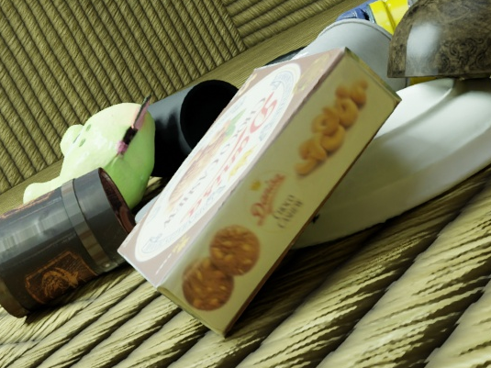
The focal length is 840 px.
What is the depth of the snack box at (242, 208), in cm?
45.3
